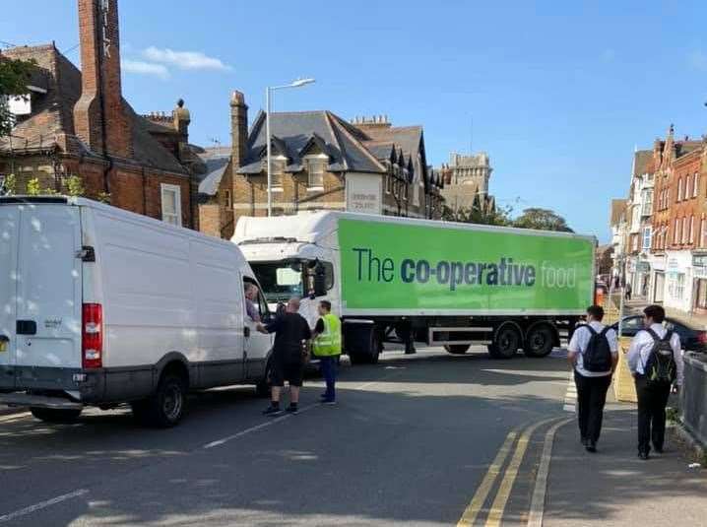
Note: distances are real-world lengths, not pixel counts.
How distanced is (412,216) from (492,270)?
2674 cm

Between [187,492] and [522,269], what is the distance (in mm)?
14604

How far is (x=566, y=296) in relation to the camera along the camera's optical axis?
1920cm

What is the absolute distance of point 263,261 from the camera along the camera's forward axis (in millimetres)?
13586

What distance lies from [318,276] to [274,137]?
26.2 meters

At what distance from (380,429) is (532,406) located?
3728 millimetres

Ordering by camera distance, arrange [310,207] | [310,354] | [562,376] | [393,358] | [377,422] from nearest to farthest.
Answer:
[377,422] → [310,354] → [562,376] → [393,358] → [310,207]

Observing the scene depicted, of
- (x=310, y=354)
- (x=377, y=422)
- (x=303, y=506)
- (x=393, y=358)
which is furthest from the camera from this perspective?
(x=393, y=358)

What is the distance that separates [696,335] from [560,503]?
15.2 metres

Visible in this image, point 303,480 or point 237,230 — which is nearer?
point 303,480

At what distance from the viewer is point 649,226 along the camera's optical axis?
60125 millimetres

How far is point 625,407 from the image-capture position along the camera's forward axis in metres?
11.0

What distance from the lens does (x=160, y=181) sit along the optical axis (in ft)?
71.6

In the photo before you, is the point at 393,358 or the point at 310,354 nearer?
the point at 310,354

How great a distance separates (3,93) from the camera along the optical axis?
8.77 meters

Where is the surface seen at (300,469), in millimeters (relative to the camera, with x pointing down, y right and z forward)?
(2077, -532, 6199)

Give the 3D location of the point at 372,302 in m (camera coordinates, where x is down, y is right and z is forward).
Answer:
(0.99, 0.48, 15.52)

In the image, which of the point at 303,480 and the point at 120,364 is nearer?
the point at 303,480

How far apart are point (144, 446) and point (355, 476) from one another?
2.58m

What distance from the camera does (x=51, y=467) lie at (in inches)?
238

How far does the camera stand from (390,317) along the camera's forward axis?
16000mm

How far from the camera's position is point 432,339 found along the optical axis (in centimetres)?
1694

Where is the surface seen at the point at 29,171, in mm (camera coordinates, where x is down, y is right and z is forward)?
(-2672, -9466, 17922)
